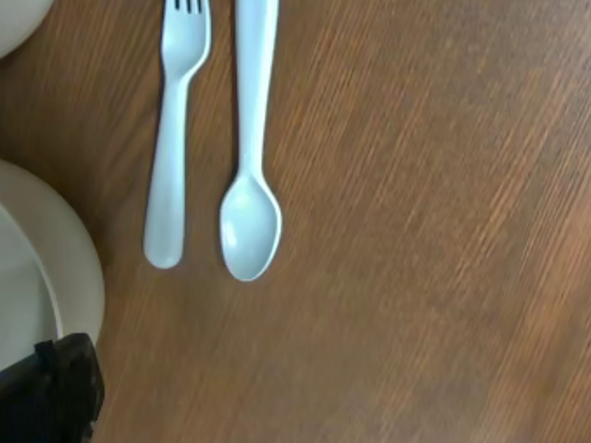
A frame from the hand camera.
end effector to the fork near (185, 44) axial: 8.5 in
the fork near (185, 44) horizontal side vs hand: Left
